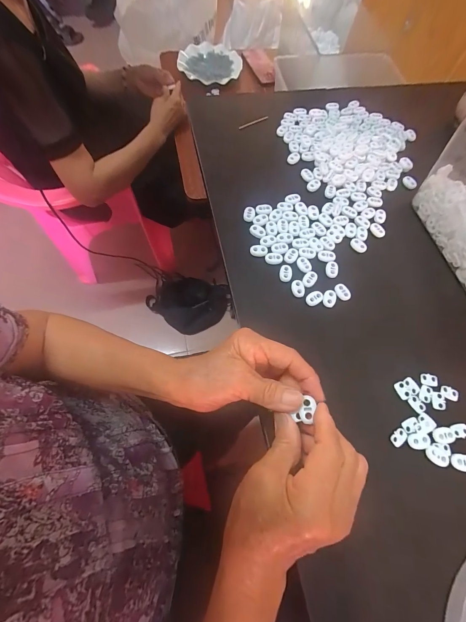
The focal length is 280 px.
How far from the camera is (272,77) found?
0.85 m

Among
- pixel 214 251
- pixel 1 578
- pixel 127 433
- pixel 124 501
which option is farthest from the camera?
pixel 214 251

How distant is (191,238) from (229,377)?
1.14 m

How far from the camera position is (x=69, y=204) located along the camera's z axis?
72.4 cm

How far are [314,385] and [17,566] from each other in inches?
9.19

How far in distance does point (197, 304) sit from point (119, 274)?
13.48 inches

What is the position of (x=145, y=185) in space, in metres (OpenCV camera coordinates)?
(-0.264, -0.379, 0.855)

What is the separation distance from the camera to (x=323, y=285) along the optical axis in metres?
0.35

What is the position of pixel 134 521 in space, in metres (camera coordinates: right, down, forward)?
(-0.098, 0.209, 0.280)

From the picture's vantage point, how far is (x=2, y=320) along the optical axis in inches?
10.41

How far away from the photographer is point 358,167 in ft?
1.37

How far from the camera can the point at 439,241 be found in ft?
1.26

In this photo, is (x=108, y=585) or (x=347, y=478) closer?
(x=347, y=478)

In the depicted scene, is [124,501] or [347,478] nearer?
[347,478]

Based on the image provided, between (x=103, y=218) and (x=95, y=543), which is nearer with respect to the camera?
(x=95, y=543)

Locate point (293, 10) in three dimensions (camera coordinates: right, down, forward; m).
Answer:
(0.206, -1.014, 0.954)

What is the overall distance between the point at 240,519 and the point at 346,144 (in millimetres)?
483

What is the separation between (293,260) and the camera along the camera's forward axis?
361 millimetres

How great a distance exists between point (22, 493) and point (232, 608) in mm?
161

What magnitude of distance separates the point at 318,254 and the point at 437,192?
17.6cm

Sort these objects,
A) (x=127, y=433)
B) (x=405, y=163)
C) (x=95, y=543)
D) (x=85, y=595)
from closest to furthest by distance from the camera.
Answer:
(x=85, y=595) < (x=95, y=543) < (x=127, y=433) < (x=405, y=163)

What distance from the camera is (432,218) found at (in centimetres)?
38.6

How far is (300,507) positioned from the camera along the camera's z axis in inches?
6.72
